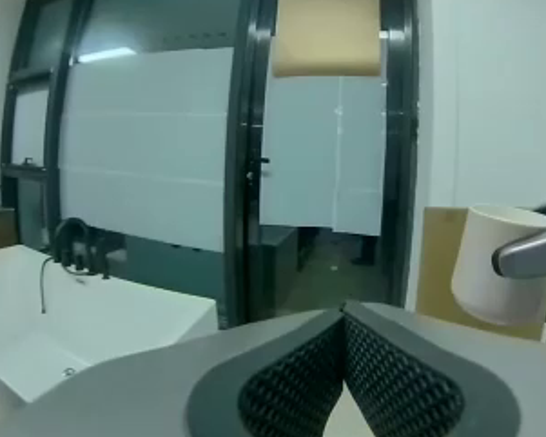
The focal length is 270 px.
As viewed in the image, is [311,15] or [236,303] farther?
[236,303]

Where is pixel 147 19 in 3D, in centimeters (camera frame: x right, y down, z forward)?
(-94.7, -132.3, 159.7)

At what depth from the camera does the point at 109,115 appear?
1787mm

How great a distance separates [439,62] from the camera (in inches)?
32.28

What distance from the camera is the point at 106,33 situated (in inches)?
68.16

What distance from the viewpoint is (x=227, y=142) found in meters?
1.44

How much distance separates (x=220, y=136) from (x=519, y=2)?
1670 mm

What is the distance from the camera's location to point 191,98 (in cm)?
155.5

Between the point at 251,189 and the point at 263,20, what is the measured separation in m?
0.95

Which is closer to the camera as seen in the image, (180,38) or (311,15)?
(311,15)

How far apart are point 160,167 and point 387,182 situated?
135.0cm

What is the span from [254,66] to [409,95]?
848mm

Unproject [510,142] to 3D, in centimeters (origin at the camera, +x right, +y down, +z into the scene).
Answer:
(93.5, -28.1, 79.7)

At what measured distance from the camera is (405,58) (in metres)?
1.12

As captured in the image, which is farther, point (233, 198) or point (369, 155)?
point (233, 198)

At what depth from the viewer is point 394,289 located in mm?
1376

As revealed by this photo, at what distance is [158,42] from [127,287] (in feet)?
4.86

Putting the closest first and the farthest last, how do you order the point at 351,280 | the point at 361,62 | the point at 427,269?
1. the point at 427,269
2. the point at 361,62
3. the point at 351,280

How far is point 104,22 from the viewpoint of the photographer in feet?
5.67

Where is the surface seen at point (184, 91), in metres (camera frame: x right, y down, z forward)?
(-0.565, -0.744, 1.566)

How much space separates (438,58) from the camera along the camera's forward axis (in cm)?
81.9

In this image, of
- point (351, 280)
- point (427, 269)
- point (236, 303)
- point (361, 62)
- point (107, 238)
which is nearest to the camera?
point (427, 269)

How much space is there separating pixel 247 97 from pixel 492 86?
119.3 centimetres
